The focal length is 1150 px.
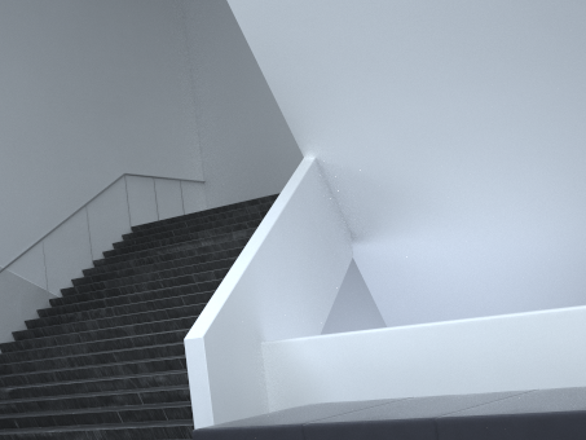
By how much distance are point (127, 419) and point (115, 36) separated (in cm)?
1204

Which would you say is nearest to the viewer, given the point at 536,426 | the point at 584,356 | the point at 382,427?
the point at 536,426

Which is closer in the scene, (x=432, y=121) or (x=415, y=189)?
(x=432, y=121)

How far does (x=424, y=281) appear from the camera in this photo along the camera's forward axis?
19.4m

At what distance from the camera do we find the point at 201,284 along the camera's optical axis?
17.5m

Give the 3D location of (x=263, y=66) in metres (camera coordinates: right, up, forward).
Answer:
(-0.42, 2.18, 16.19)

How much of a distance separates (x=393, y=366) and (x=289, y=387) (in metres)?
1.55

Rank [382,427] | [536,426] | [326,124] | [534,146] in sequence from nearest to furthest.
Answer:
[536,426] → [382,427] → [534,146] → [326,124]

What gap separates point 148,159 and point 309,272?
8.98m

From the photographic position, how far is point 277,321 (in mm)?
14552

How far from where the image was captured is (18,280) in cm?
1989

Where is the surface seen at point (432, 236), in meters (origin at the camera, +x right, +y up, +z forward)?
(2.17, -0.25, 17.96)

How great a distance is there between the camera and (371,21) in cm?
1415

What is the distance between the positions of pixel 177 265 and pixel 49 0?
6.27 m

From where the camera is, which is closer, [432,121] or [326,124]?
[432,121]

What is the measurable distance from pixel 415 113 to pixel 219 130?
11.4 metres

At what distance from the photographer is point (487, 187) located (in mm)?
16065

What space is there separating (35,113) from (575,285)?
10179 mm

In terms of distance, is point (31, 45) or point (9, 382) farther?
point (31, 45)

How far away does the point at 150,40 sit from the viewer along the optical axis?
25305mm

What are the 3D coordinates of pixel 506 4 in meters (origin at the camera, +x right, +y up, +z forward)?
(2.38, 2.40, 12.76)

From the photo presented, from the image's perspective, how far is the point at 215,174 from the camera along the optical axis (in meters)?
26.3

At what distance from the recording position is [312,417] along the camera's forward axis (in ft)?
29.1
